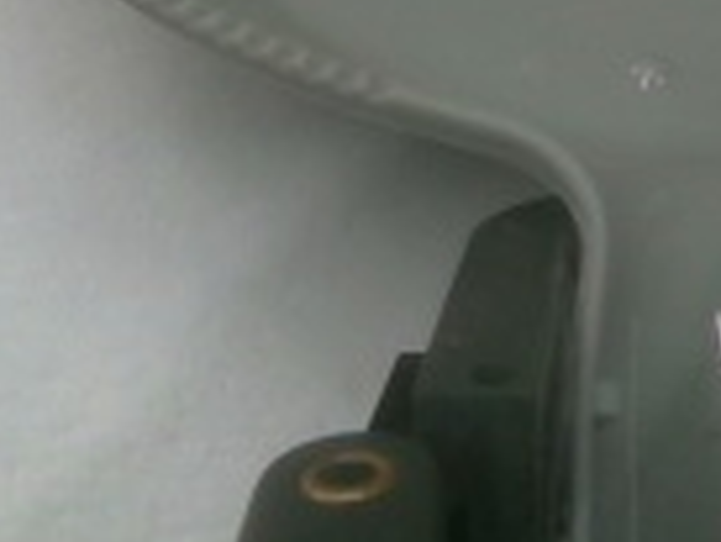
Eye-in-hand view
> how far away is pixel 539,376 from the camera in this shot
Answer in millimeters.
Estimated at 78 millimeters.
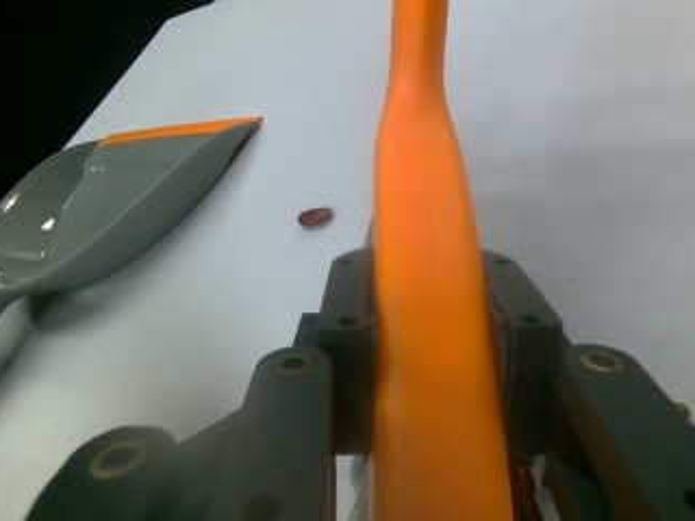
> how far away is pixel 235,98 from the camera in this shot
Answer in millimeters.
Estimated at 322 millimeters.
